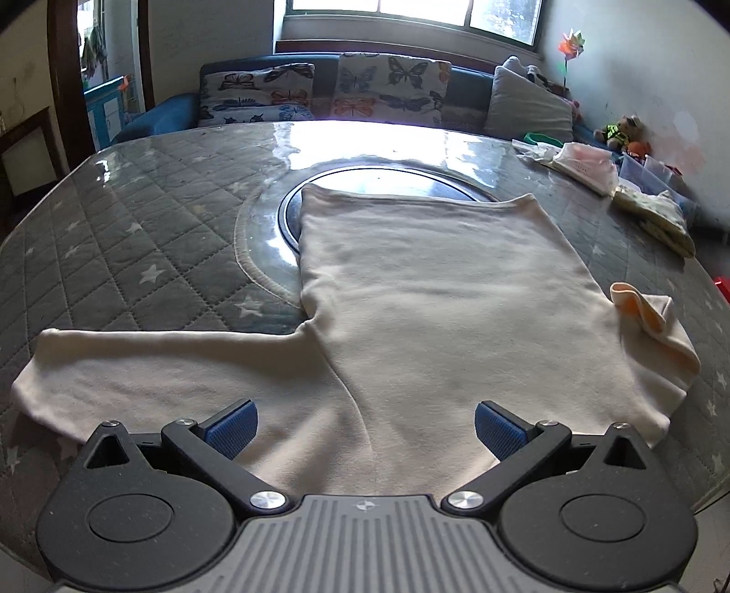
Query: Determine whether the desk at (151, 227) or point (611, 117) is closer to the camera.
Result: The desk at (151, 227).
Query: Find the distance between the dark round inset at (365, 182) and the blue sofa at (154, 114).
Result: 1.408 m.
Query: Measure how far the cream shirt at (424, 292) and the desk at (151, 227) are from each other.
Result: 0.286 m.
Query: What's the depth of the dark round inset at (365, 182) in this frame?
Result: 0.388 m.
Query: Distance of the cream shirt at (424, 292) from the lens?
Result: 0.260 m.
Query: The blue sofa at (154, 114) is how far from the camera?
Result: 1.091 m.
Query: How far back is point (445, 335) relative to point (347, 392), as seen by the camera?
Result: 0.041 m.
